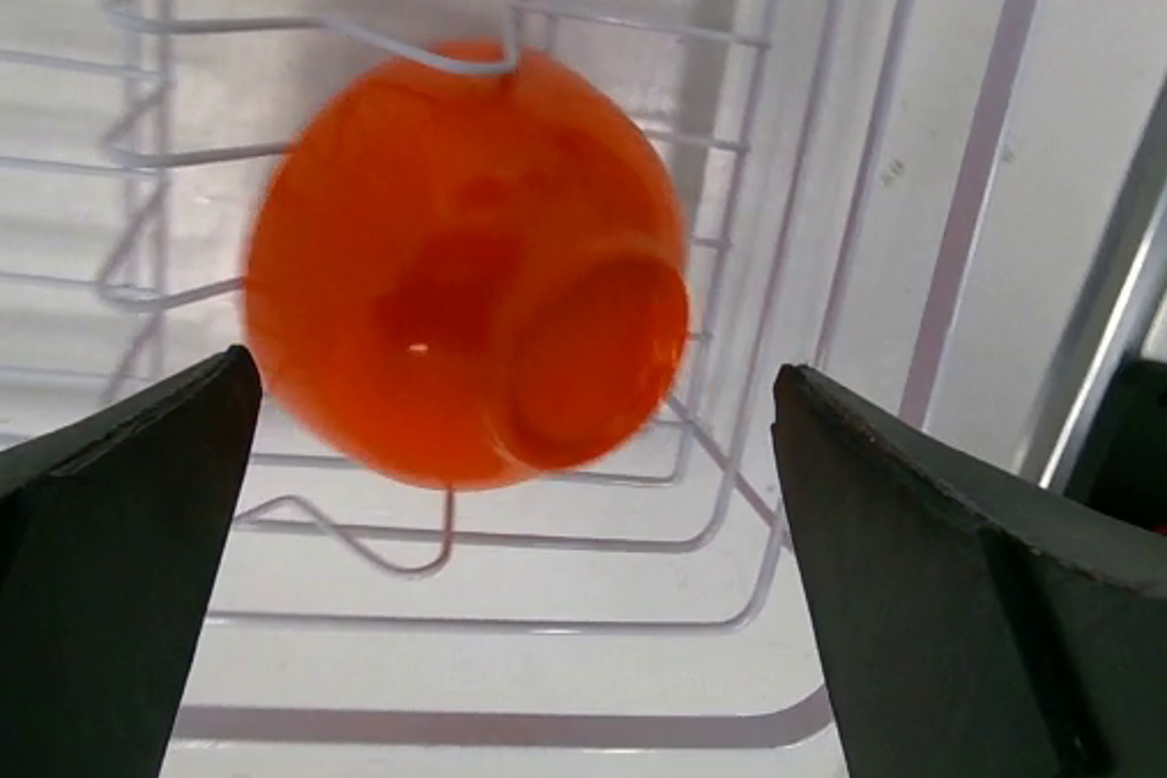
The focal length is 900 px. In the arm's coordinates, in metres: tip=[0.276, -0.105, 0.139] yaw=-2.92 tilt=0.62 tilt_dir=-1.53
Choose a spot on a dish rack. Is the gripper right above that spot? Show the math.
Dish rack: pixel (116, 130)
Spot straight below the gripper: (501, 321)
Offset right in the image ~ -0.105 m
Offset up in the image ~ 0.027 m
Image right, in the arm's axes = (cos(yaw), sin(yaw)) = (cos(-2.92), sin(-2.92)) = (-0.976, -0.220)
Image up, in the arm's axes = (-sin(yaw), cos(yaw)) = (0.220, -0.976)
Move = offset right * image right + offset up * image up = -0.105 * (-0.976, -0.220) + 0.027 * (0.220, -0.976) = (0.108, -0.003) m
Target = tip + move = (0.276, -0.105) + (0.108, -0.003) = (0.384, -0.108) m
Length of the move = sqrt(0.108**2 + (-0.003)**2) = 0.108 m
Lined up (within 0.02 m)? 0.108 >= 0.02, so no
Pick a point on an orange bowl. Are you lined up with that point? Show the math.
Orange bowl: pixel (468, 311)
Spot straight below the gripper: (501, 321)
Offset right in the image ~ -0.007 m
Offset up in the image ~ 0.003 m
Image right, in the arm's axes = (cos(yaw), sin(yaw)) = (cos(-2.92), sin(-2.92)) = (-0.976, -0.220)
Image up, in the arm's axes = (-sin(yaw), cos(yaw)) = (0.220, -0.976)
Move = offset right * image right + offset up * image up = -0.007 * (-0.976, -0.220) + 0.003 * (0.220, -0.976) = (0.007, -0.001) m
Target = tip + move = (0.276, -0.105) + (0.007, -0.001) = (0.283, -0.106) m
Length of the move = sqrt(0.007**2 + (-0.001)**2) = 0.007 m
Lined up (within 0.02 m)? 0.007 < 0.02, so yes
